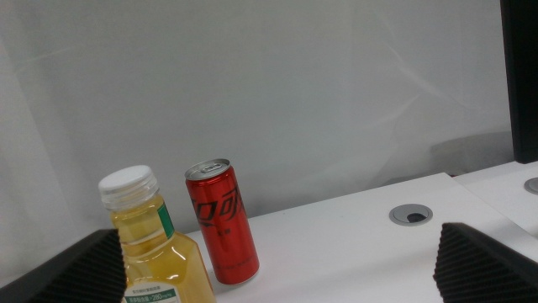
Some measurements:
Q: I'd like to know the width of the red can. Reply in plain English.
A: About 55 mm across.
Q: which of the yellow bottle and the red can does the camera see from farther away
Reply in plain English.
A: The red can sits farther back.
Q: How big is the red can along its longest side? Reply in plain English.
A: Roughly 152 mm at its longest.
